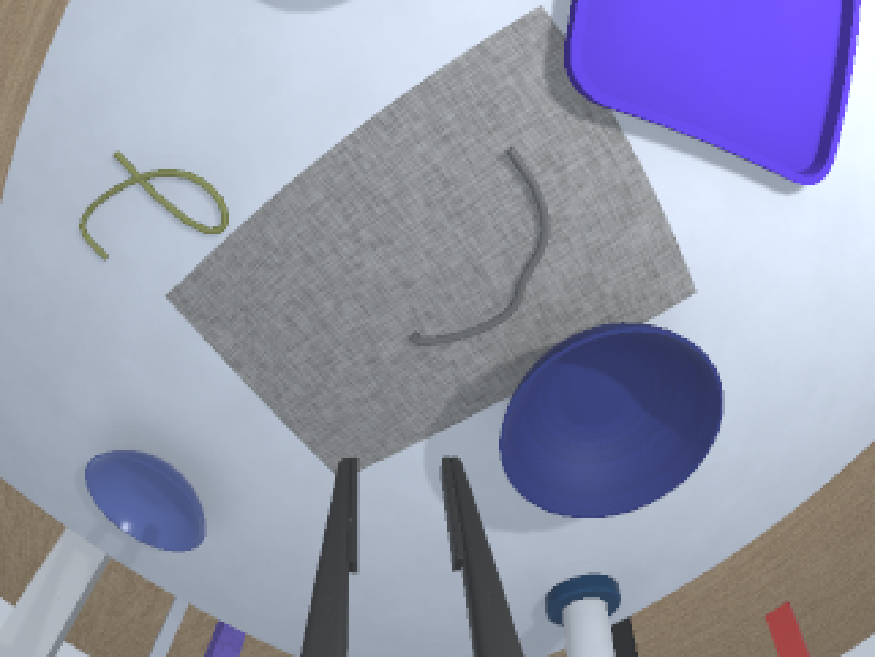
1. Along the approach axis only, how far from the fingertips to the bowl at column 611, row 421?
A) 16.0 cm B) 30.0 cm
A
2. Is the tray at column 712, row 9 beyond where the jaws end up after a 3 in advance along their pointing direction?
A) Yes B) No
A
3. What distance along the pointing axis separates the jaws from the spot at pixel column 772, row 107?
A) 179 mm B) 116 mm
A
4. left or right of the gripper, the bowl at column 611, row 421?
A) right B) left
A
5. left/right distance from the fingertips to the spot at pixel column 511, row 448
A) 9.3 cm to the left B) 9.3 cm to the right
B
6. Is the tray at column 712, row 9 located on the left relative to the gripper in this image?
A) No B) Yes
A
